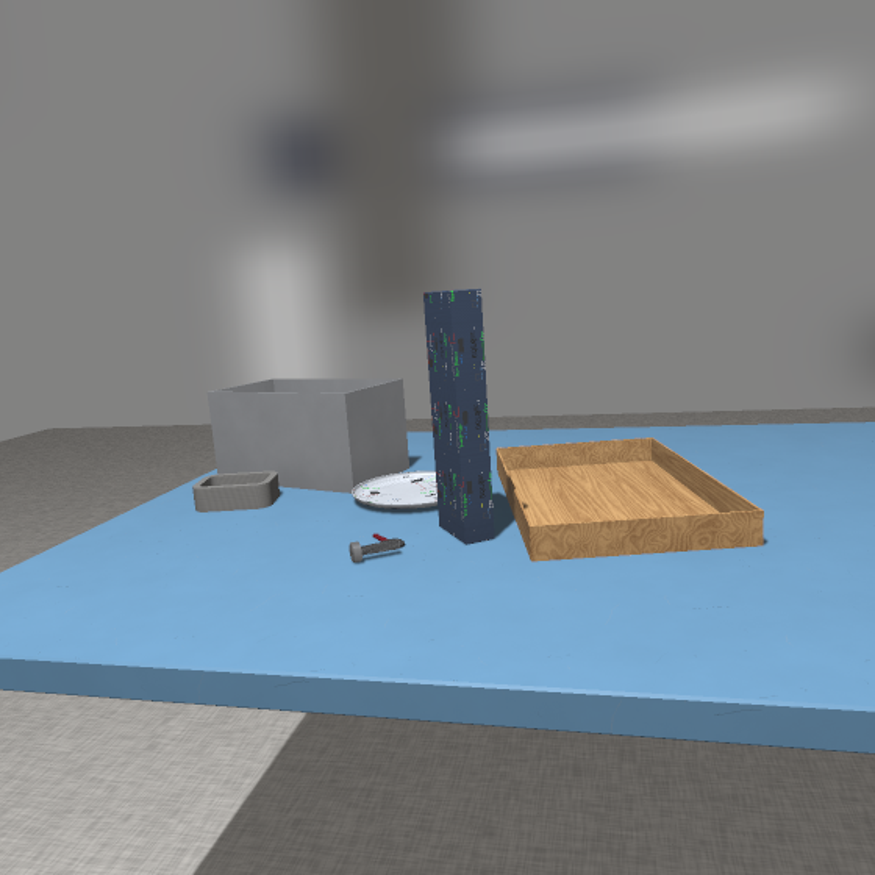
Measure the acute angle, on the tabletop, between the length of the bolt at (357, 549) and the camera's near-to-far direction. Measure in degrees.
71
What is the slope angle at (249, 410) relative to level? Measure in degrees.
90
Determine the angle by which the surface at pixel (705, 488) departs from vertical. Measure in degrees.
1
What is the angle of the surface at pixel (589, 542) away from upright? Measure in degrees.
0
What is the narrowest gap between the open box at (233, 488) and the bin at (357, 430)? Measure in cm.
2.9
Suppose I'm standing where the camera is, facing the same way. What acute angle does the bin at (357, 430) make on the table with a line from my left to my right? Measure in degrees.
29
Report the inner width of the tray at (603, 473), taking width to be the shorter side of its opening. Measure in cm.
20.7
